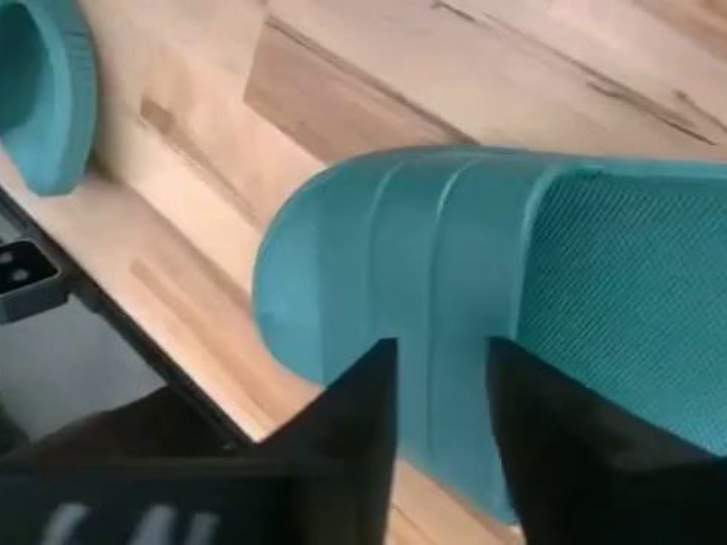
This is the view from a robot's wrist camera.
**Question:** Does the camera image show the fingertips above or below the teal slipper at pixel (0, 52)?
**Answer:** In the camera image, the fingertips are below the teal slipper at pixel (0, 52).

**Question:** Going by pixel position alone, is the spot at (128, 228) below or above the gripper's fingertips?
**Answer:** In the 2D image, the spot at (128, 228) is above the gripper's fingertips.

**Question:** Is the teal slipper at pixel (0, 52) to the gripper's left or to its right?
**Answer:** For the teal slipper at pixel (0, 52), it's left.

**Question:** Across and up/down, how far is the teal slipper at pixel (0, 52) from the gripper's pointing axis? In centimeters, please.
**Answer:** Move 21.4 cm to the left and 7.4 cm up.

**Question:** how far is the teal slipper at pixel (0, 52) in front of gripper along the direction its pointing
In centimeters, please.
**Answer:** About 17.4 cm along the axis.

